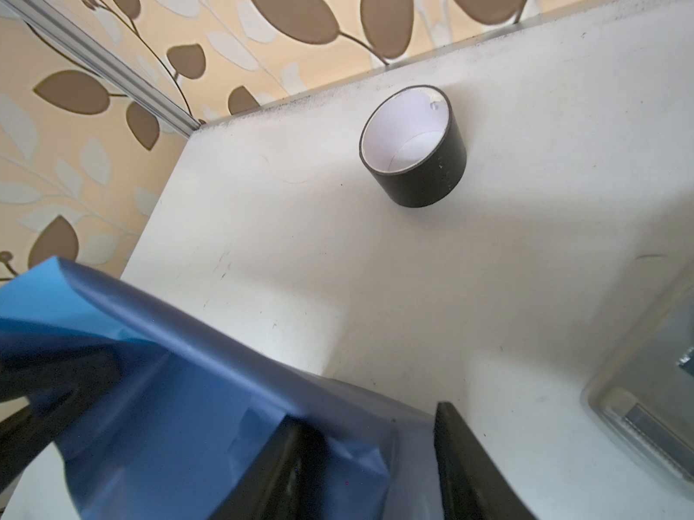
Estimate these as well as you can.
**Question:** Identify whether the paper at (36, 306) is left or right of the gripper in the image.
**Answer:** left

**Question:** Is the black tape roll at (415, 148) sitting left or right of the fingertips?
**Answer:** right

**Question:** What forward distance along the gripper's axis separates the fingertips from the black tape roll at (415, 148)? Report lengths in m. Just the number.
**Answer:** 0.238

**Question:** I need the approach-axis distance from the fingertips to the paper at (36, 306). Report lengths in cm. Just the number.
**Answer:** 2.4

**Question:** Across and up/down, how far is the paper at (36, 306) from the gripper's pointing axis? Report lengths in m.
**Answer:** left: 0.119, then up: 0.025

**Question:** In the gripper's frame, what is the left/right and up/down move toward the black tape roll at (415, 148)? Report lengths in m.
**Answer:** right: 0.046, then up: 0.044

